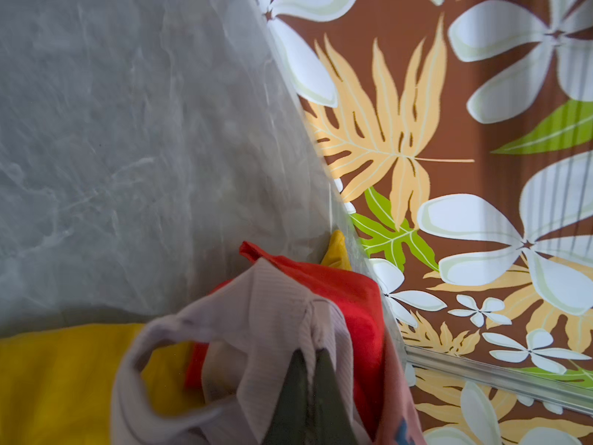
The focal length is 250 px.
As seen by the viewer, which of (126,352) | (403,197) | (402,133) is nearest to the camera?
(126,352)

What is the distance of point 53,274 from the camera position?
132 mm

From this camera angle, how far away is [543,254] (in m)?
0.32

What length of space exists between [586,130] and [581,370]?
0.45 meters

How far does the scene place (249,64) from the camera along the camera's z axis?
0.24 meters

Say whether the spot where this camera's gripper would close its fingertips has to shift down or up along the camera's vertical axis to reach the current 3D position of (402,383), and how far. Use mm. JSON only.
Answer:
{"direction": "down", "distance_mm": 54}

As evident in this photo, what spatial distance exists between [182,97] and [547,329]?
1.961ft

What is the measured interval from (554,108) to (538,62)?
0.04 metres

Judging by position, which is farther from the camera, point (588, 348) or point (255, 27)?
point (588, 348)

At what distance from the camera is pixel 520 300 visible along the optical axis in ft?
1.25

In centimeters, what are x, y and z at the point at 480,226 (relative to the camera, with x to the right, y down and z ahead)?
(25.2, 0.5, 33.2)

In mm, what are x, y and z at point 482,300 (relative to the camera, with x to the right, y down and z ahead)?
(324, 127, 420)

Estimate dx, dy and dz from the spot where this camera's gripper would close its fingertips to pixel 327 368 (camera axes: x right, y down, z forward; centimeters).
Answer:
(0.7, -0.8, -1.7)

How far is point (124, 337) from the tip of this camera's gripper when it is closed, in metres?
0.11

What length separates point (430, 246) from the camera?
15.55 inches

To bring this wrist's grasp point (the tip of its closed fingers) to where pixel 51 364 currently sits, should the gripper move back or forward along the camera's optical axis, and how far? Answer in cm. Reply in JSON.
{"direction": "forward", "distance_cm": 2.0}

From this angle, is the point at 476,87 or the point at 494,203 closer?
the point at 476,87

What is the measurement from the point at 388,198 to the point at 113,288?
33.7cm

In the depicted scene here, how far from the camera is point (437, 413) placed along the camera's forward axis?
55.2 cm

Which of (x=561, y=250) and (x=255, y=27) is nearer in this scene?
(x=255, y=27)

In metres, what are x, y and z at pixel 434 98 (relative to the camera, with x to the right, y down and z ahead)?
(0.148, -0.124, 0.260)

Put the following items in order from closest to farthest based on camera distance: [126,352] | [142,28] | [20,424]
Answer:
1. [20,424]
2. [126,352]
3. [142,28]

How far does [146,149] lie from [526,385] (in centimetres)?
75.0

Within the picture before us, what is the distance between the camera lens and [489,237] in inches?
13.23

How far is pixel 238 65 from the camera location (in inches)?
9.04

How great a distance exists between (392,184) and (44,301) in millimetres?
357

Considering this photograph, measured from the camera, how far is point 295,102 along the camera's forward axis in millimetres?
299
